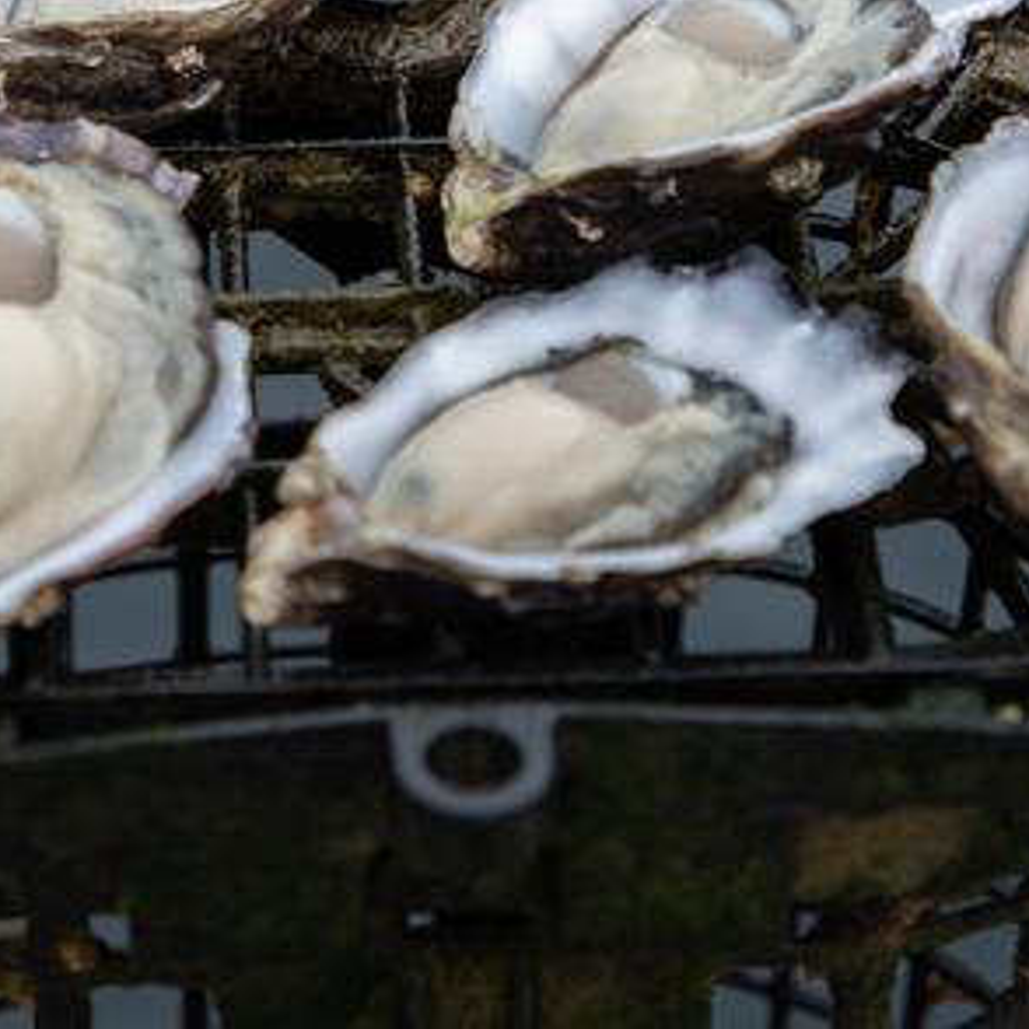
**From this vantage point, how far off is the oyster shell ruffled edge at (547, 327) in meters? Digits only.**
0.807

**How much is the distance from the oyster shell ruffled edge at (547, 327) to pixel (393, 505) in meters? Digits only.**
0.048

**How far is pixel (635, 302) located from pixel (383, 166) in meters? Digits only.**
0.078

